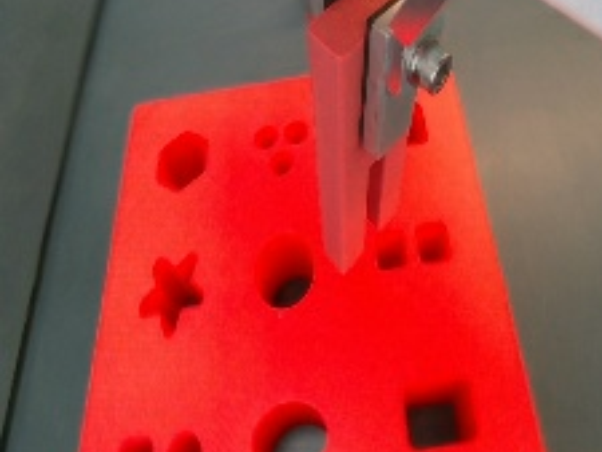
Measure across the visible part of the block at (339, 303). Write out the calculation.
Real size ≈ 22.9 cm
Edge pixels: (103, 303), (507, 303)
Size in the image = 507 - 103 = 404 px
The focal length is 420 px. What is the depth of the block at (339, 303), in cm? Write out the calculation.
Distance = focal length × real size / size in the image = 420 × 22.9 / 404 = 23.8 cm
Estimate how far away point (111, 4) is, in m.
0.430
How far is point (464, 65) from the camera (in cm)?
36.2
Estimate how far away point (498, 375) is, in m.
0.212
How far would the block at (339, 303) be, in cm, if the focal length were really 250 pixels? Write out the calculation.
Distance = focal length × real size / size in the image = 250 × 22.9 / 404 = 14.2 cm
